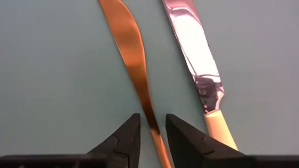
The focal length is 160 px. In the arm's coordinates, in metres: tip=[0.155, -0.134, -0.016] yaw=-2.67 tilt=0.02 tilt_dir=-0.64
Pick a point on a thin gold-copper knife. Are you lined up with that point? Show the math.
Thin gold-copper knife: pixel (137, 65)
Where the gripper would land: (154, 119)
Gap right in the image ≈ -0.012 m
Gap up in the image ≈ 0.036 m
Image right, in the arm's axes = (cos(yaw), sin(yaw)) = (cos(-2.67), sin(-2.67)) = (-0.891, -0.454)
Image up, in the arm's axes = (-sin(yaw), cos(yaw)) = (0.454, -0.891)
Move = gap right * image right + gap up * image up = -0.012 * (-0.891, -0.454) + 0.036 * (0.454, -0.891) = (0.027, -0.027) m
New position = tip + move = (0.155, -0.134) + (0.027, -0.027) = (0.182, -0.161) m
Length of the move = sqrt(0.027^2 + (-0.027)^2) = 0.038 m
Lined up (within 0.02 m)? 0.038 >= 0.02, so no
